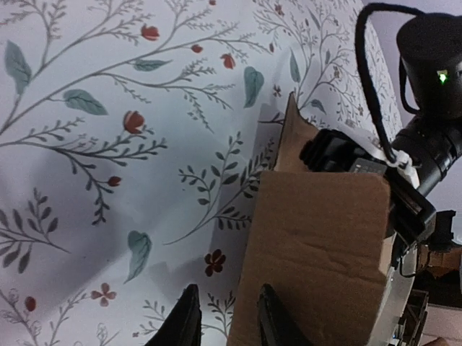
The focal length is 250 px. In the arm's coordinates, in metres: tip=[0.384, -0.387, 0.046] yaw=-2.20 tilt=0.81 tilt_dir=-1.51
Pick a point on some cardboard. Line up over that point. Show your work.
Cardboard: at (316, 246)
Where the gripper would land: (178, 266)
Offset right in the image ≈ 0.018 m
Offset up in the image ≈ 0.023 m
Image right, in the arm's axes = (cos(yaw), sin(yaw)) = (cos(-2.20), sin(-2.20)) = (-0.589, -0.808)
Image up, in the arm's axes = (-sin(yaw), cos(yaw)) = (0.808, -0.589)
Move = offset right × image right + offset up × image up = 0.018 × (-0.589, -0.808) + 0.023 × (0.808, -0.589) = (0.008, -0.028) m
New position = tip + move = (0.384, -0.387) + (0.008, -0.028) = (0.392, -0.415) m
Length of the move = √(0.008² + (-0.028)²) = 0.029 m
Already lined up (within 0.02 m)? 0.029 ≥ 0.02, so no
